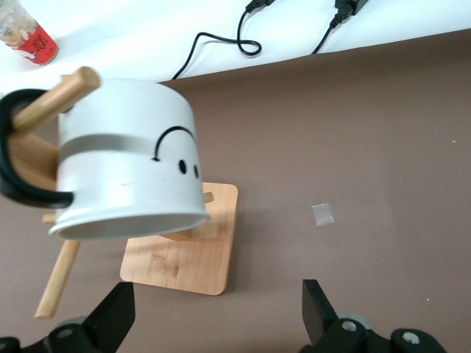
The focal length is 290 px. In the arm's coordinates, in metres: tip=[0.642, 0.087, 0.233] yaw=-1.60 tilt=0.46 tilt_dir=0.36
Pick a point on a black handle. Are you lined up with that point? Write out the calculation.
Black handle: pixel (13, 187)
Where the gripper would land: (263, 281)
Error right in the image ~ -0.078 m
Error up in the image ~ 0.045 m
Image right, in the arm's axes = (cos(yaw), sin(yaw)) = (cos(-1.60), sin(-1.60)) = (-0.029, -1.000)
Image up, in the arm's axes = (-sin(yaw), cos(yaw)) = (1.000, -0.029)
Move = error right * image right + error up * image up = -0.078 * (-0.029, -1.000) + 0.045 * (1.000, -0.029) = (0.047, 0.077) m
Goal = tip + move = (0.642, 0.087) + (0.047, 0.077) = (0.689, 0.164) m
Length of the move = sqrt(0.047**2 + 0.077**2) = 0.090 m
Lined up (within 0.02 m)? 0.090 >= 0.02, so no
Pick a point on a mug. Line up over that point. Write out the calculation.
Mug: pixel (129, 173)
Where the gripper would land: (263, 281)
Error right in the image ~ -0.038 m
Error up in the image ~ 0.058 m
Image right, in the arm's axes = (cos(yaw), sin(yaw)) = (cos(-1.60), sin(-1.60)) = (-0.029, -1.000)
Image up, in the arm's axes = (-sin(yaw), cos(yaw)) = (1.000, -0.029)
Move = error right * image right + error up * image up = -0.038 * (-0.029, -1.000) + 0.058 * (1.000, -0.029) = (0.059, 0.036) m
Goal = tip + move = (0.642, 0.087) + (0.059, 0.036) = (0.701, 0.123) m
Length of the move = sqrt(0.059**2 + 0.036**2) = 0.069 m
Already lined up (within 0.02 m)? 0.069 >= 0.02, so no
